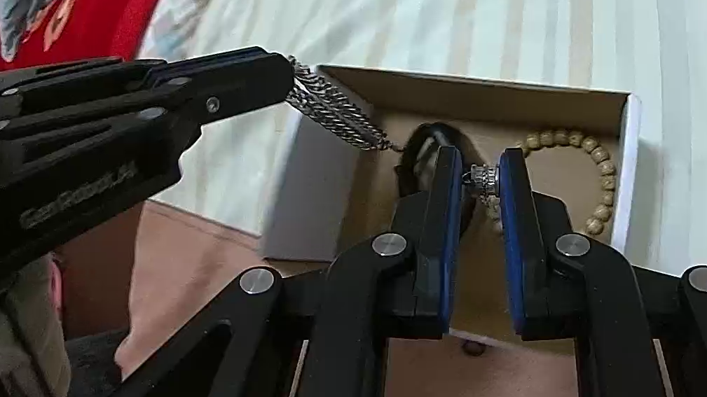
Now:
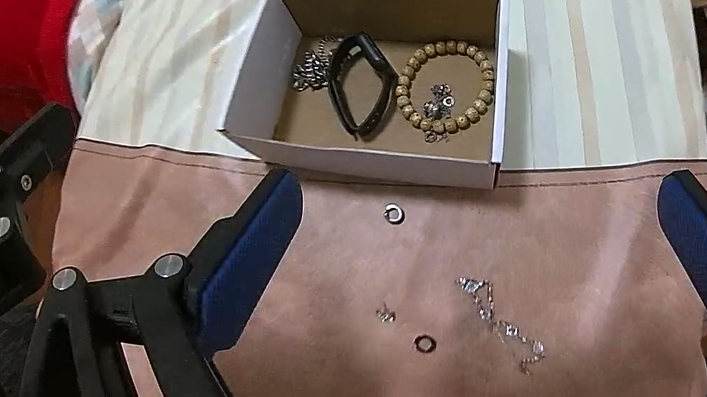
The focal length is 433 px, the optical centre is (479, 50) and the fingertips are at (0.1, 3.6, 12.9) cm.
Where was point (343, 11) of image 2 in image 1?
[416, 94]
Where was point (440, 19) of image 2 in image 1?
[547, 109]
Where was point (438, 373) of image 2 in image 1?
out of view
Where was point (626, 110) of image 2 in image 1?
out of view
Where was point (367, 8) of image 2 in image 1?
[445, 96]
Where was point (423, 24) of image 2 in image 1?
[525, 111]
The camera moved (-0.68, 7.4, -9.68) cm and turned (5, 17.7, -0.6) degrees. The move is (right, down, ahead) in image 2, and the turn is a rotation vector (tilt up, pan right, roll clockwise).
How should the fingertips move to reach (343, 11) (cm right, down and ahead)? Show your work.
Same point in image 1: (416, 94)
Lens distortion: small
Corrected for the turn = (416, 94) rotated by (-5, -17.7, 0.6) degrees = (265, 138)
Shift in y = 138 - 11 = 127 px
Pixels from centre = 138 - 50 = 88 px
Depth = (focal length * move down - pixels from centre * move ahead) / shift = (433 * 7.4 - 88 * (-9.68)) / 127 = (3204.2 - (-851.84)) / 127 = 4056.04 / 127 = 31.9 cm
Right of the camera ≈ -10.4 cm
Down from the camera ≈ -3.0 cm
From the fingertips = (right, down, depth) - fingertips = (-10.4, -3.0, 31.9) - (0.1, 3.6, 12.9) = (-10.5, -6.6, 19.0) cm
Between the fingers? no
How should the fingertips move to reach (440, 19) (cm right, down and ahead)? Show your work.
Same point in image 1: (547, 109)
Lens distortion: small
Corrected for the turn = (547, 109) rotated by (-5, -17.7, 0.6) degrees = (411, 148)
Shift in y = 148 - 19 = 129 px
Pixels from centre = 148 - 50 = 98 px
Depth = (focal length * move down - pixels from centre * move ahead) / shift = (433 * 7.4 - 98 * (-9.68)) / 129 = (3204.2 - (-948.64)) / 129 = 4152.84 / 129 = 32.2 cm
Right of the camera = (x - centre x) * depth / focal length = (440 - 479) * 32.2 / 433 = -2.9 cm
Down from the camera = (y - centre y) * depth / focal length = (19 - 50) * 32.2 / 433 = -2.3 cm
From the fingertips = (right, down, depth) - fingertips = (-2.9, -2.3, 32.2) - (0.1, 3.6, 12.9) = (-3.0, -5.9, 19.3) cm
Between the fingers? no
